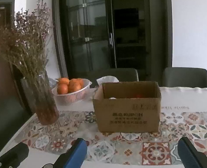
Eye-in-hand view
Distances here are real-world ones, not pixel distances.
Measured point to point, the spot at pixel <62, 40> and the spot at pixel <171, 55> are 154 cm apart.
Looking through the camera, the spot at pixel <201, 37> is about 125 cm away.
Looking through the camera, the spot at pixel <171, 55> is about 145 cm away.
